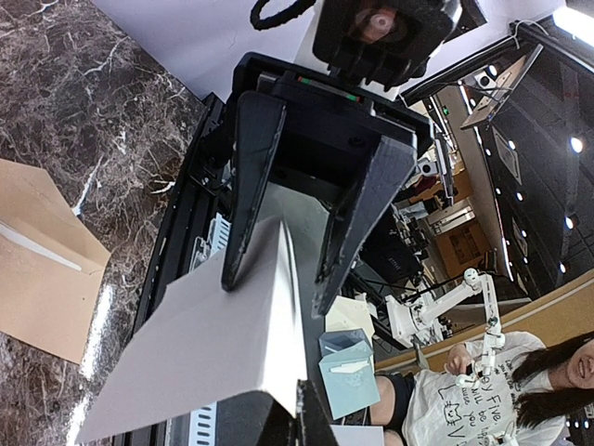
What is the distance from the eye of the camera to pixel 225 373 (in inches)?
2.91

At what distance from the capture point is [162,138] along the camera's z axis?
1.593ft

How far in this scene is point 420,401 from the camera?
0.831 m

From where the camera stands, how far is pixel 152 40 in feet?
1.869

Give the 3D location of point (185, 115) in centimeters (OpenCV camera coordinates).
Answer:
(-20.0, -20.9, 56.8)

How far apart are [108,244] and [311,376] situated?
15.45 inches

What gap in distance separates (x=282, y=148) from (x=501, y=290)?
2776 mm

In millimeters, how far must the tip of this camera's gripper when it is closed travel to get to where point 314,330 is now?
533

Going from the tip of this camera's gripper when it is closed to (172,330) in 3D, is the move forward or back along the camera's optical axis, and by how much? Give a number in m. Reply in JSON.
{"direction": "forward", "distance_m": 0.024}

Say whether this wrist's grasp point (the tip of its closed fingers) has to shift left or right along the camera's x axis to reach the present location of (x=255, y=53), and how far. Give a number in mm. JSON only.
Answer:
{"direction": "left", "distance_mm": 19}

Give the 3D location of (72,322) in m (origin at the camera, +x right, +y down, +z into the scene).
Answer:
(-0.207, 0.094, 0.247)

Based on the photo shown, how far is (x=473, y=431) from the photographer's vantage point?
68.0cm

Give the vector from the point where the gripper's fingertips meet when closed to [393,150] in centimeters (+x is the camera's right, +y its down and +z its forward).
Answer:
(4.3, -8.6, 3.9)

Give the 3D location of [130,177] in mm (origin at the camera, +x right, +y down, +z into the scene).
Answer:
(-215, -63, 393)

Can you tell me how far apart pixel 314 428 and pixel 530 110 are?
4937 mm

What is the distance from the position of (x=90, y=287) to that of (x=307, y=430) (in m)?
0.299

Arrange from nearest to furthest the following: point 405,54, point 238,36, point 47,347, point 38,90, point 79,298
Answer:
1. point 405,54
2. point 47,347
3. point 79,298
4. point 38,90
5. point 238,36

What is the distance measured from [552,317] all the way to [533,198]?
3.465 meters

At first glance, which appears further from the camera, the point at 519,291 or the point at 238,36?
the point at 519,291

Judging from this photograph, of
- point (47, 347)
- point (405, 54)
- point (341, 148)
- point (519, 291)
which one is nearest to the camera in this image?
point (405, 54)

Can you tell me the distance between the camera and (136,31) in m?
0.547

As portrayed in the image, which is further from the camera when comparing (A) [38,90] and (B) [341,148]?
(A) [38,90]

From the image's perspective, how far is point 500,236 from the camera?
200.12 inches

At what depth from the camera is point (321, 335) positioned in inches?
24.06

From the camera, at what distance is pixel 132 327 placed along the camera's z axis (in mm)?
304
